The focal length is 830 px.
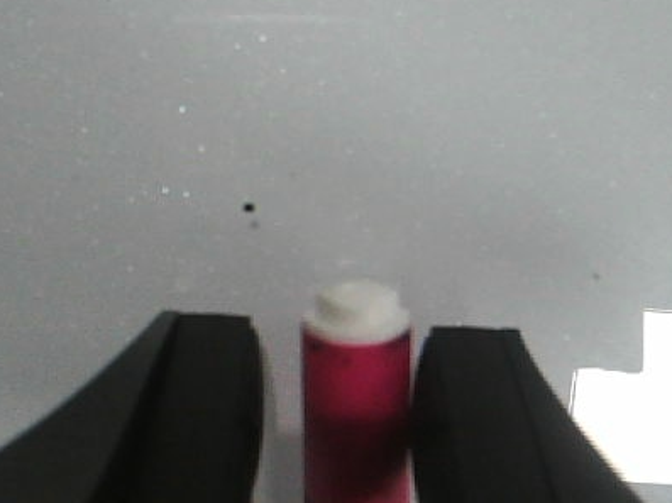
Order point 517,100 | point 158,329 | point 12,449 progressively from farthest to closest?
point 517,100 → point 158,329 → point 12,449

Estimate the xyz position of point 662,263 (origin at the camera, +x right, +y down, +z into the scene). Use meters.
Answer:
(0.051, 0.002, 0.131)

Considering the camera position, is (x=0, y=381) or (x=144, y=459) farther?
(x=0, y=381)

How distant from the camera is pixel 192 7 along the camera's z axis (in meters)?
0.120

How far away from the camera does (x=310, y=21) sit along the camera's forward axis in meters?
0.122

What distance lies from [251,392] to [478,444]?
0.028 m

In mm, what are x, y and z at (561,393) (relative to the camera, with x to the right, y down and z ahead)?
(36, 23, 136)

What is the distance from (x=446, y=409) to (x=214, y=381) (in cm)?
2.7

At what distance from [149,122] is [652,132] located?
0.254ft

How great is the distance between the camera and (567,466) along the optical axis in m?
0.087

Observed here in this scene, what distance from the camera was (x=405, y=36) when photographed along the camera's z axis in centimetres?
12.4

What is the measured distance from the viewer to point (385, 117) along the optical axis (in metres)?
0.126

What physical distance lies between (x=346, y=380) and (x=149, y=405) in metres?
0.030

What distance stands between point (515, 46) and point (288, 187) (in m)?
0.041

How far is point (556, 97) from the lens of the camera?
0.419ft

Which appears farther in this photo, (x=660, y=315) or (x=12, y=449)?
(x=660, y=315)

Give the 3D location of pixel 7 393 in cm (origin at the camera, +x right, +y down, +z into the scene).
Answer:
(-5.2, 2.2, 13.5)

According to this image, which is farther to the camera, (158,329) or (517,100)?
(517,100)

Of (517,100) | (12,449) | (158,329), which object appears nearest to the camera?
(12,449)

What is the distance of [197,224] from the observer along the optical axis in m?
0.130

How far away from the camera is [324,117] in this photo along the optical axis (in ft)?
0.412

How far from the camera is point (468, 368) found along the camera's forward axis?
0.347ft

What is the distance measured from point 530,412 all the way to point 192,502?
0.131 ft
